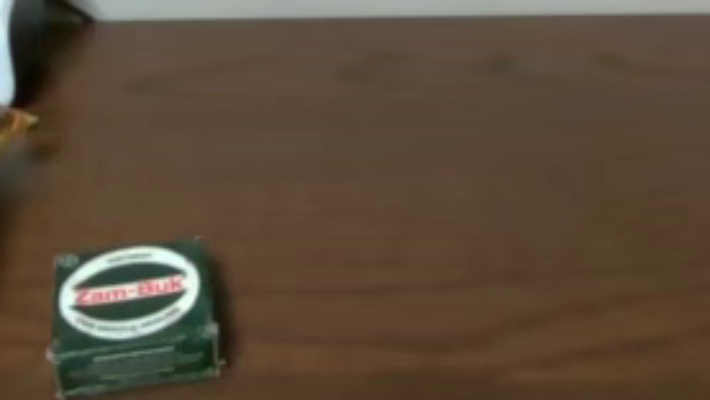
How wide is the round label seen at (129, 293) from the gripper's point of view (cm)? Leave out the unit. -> 5.6
